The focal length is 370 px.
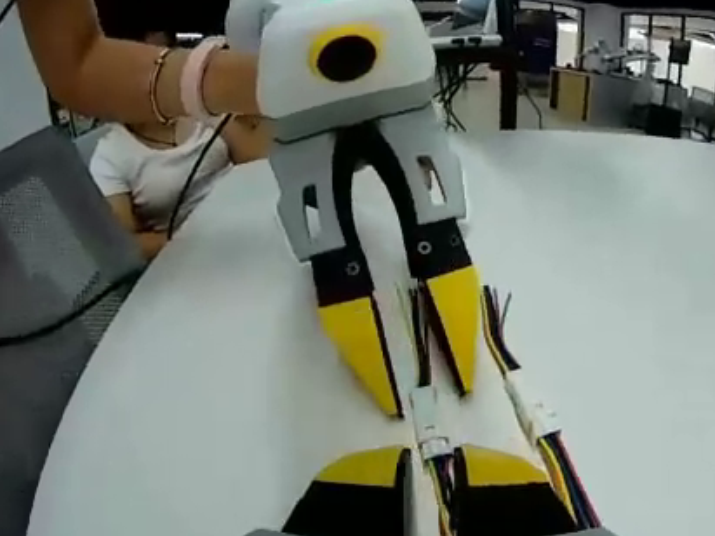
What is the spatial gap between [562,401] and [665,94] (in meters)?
5.696

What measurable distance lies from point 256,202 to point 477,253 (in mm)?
241

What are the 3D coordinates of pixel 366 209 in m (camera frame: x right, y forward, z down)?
(0.007, 0.314, -0.050)

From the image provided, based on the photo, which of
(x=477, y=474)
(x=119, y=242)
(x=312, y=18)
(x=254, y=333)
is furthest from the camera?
(x=119, y=242)

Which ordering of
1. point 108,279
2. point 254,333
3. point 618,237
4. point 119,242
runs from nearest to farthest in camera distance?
point 254,333 → point 618,237 → point 108,279 → point 119,242

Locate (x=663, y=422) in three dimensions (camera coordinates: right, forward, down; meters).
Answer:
(0.123, 0.101, 0.064)

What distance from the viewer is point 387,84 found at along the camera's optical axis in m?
0.136

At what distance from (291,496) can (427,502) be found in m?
0.050

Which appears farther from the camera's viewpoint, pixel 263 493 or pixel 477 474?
pixel 263 493

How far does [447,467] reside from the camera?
11.2 cm

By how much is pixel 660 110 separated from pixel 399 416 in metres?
5.199

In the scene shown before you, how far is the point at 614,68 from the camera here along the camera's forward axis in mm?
3739

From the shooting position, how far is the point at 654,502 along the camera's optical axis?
0.076 meters

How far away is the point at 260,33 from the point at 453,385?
6.87 inches

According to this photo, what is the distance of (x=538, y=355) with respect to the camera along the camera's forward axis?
0.491 ft

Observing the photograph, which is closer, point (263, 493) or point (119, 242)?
point (263, 493)

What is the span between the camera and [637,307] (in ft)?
0.523

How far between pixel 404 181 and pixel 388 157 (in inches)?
0.63

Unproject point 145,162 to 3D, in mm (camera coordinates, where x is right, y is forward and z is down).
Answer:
(-477, 690, -232)

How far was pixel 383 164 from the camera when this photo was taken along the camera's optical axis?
17.0 centimetres

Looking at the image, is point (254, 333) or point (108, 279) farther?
point (108, 279)

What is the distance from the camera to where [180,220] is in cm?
75.4

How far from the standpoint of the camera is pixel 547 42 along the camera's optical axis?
14.907 ft
